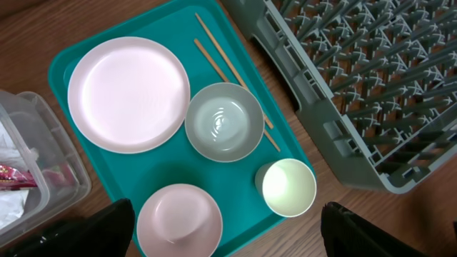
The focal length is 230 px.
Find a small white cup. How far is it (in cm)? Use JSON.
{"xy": [286, 185], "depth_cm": 35.8}
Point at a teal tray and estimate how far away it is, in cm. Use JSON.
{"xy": [133, 174], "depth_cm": 37.1}
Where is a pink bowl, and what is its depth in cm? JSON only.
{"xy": [180, 218], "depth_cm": 36.4}
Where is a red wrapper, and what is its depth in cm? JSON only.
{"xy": [16, 179], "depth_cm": 31.1}
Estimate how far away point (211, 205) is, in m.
0.355
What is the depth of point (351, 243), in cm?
7.4
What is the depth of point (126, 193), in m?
0.366
